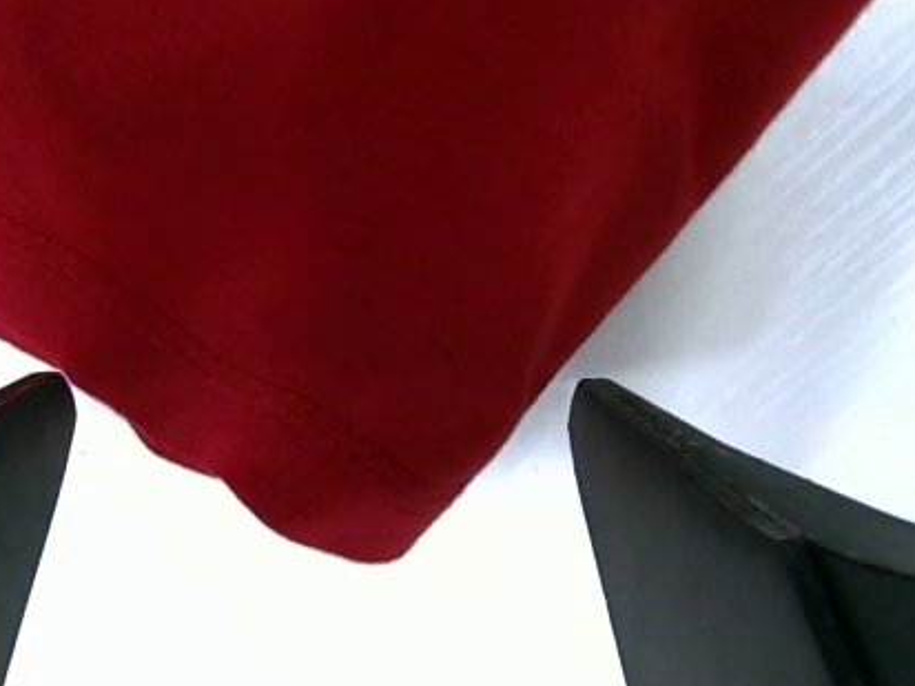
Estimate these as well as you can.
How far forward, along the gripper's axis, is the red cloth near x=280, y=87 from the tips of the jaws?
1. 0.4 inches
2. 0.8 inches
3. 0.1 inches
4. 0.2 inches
2

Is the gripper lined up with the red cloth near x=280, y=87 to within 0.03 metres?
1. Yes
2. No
2

